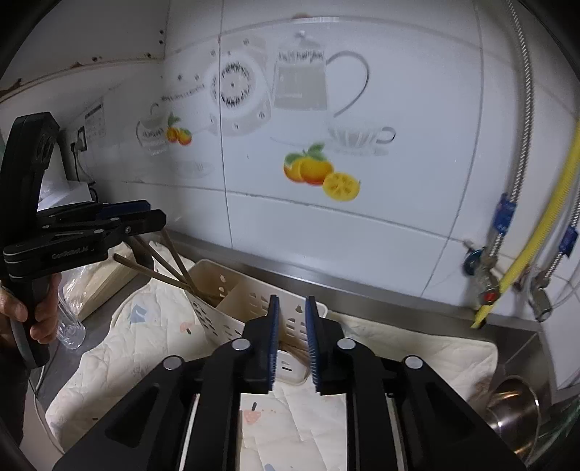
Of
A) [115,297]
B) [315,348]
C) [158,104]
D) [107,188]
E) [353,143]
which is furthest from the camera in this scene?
[107,188]

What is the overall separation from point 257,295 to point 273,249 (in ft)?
0.292

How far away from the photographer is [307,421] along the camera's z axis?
0.248 meters

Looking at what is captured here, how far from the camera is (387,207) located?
255mm

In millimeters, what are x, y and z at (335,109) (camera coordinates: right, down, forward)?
(52, -155, 215)

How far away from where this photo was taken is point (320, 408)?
265 mm

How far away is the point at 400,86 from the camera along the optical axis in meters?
0.171

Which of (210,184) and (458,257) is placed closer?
(458,257)

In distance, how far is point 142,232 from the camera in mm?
149

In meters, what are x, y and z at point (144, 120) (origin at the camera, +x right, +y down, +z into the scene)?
(-0.281, -0.244, 0.314)

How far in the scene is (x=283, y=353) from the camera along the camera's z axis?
244mm

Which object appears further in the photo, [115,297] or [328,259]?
[115,297]

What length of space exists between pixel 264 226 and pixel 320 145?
153 millimetres

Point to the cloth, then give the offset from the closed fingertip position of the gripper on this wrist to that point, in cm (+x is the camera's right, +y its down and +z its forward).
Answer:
(120, 348), offset (-32.9, 16.1, 17.7)

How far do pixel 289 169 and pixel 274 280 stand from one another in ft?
0.575

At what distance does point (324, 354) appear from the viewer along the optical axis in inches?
3.18

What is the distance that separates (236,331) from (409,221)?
256 millimetres

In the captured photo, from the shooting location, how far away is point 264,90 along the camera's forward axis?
22.9 centimetres
